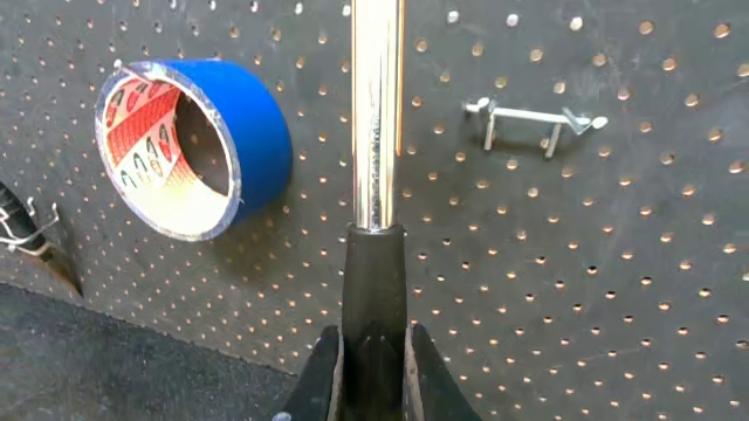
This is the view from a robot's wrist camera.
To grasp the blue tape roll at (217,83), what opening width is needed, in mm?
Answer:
Around 104 mm, I'd say.
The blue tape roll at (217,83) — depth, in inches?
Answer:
Maybe 7.5 in.
